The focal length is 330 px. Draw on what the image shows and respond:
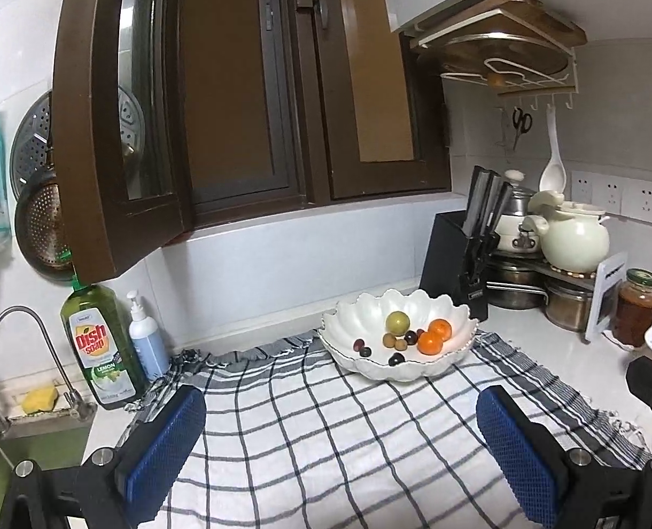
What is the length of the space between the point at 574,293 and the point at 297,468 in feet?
1.975

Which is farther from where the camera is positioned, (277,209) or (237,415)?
(277,209)

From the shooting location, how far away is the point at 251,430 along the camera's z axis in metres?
0.426

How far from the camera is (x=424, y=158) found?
0.804 meters

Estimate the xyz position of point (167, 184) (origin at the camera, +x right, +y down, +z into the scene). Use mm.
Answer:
(-278, -145, 518)

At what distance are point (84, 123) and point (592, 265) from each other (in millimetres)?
813

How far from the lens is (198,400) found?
10.1cm

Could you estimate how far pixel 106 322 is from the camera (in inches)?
17.94

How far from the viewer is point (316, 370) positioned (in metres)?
0.561

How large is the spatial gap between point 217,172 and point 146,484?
74.2cm

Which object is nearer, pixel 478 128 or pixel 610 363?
pixel 610 363

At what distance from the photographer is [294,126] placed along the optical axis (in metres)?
0.731

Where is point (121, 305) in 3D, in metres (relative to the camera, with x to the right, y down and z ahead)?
(-0.395, 0.069, 0.542)

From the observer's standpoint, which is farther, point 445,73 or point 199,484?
point 445,73

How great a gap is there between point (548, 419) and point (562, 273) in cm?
32.0

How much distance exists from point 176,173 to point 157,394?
40.0 cm

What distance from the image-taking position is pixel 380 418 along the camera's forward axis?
425 millimetres

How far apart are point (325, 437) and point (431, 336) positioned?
0.860 feet

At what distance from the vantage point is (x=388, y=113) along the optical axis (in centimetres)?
76.2

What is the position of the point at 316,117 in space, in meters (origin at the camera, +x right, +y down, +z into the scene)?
(-0.025, -0.330, 0.685)

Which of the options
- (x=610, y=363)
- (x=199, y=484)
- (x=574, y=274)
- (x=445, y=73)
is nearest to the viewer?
(x=199, y=484)

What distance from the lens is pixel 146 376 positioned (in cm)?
53.7

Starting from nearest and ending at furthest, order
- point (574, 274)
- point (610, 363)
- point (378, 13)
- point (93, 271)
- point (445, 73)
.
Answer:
1. point (93, 271)
2. point (610, 363)
3. point (574, 274)
4. point (445, 73)
5. point (378, 13)
